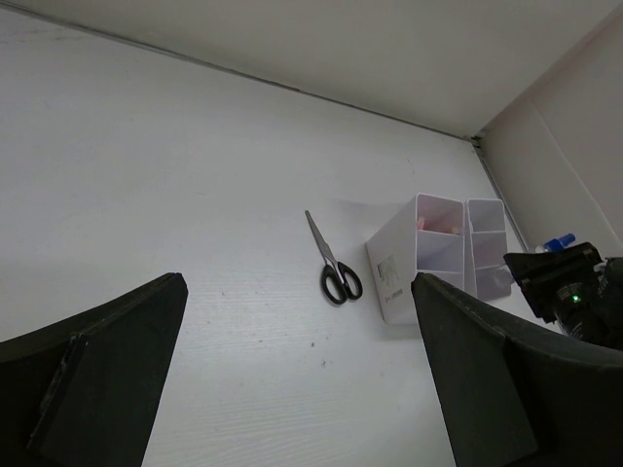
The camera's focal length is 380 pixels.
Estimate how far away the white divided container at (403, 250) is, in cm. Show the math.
Actual span ~ 13.8 cm
Opposite edges: (370, 259), (463, 259)
Apparent span = 463 - 370 = 93 px
Depth = focal length * actual span / apparent span = 380 * 13.8 / 93 = 56.4 cm
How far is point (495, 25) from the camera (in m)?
0.710
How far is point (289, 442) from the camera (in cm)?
41.7
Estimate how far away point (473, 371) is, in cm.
9.6
